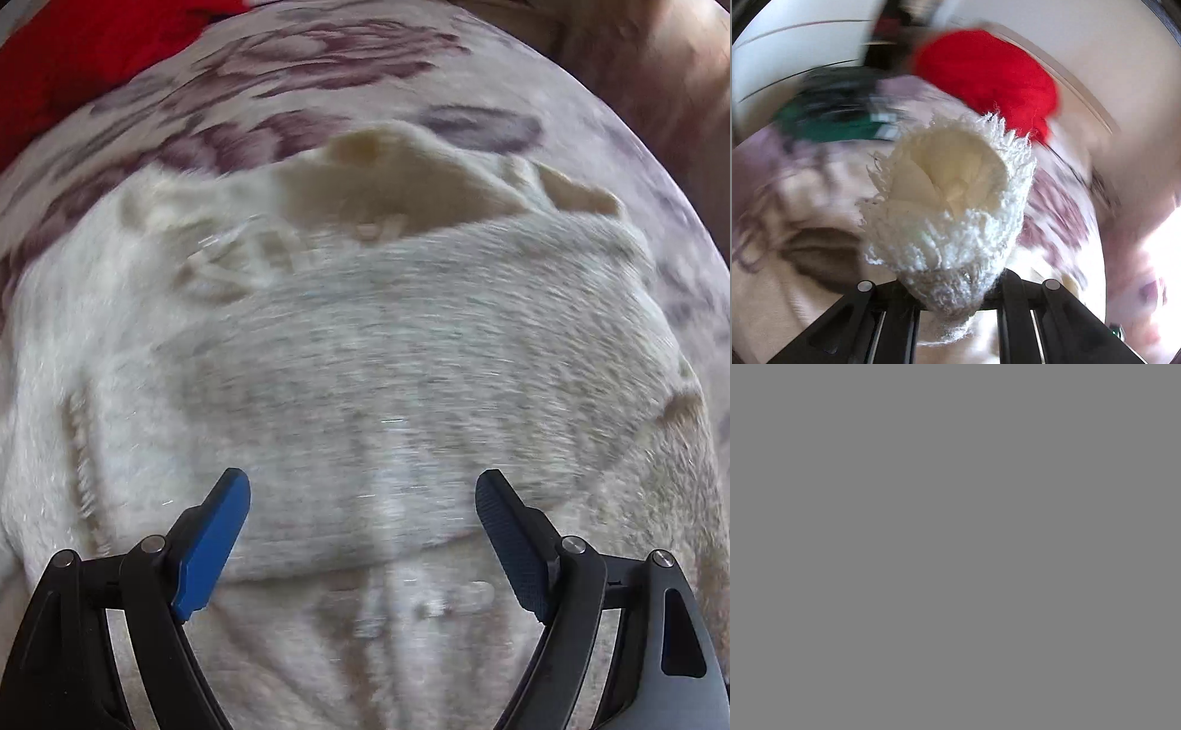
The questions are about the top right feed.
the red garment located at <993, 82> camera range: 0.945 meters
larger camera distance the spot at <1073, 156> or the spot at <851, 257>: The spot at <1073, 156>
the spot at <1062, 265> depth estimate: 0.552 meters
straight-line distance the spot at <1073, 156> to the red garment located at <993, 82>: 0.959 meters
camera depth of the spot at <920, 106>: 0.731 meters
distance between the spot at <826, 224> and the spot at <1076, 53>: 2.055 meters
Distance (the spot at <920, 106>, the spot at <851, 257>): 0.651 meters
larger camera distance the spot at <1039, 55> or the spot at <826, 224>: The spot at <1039, 55>
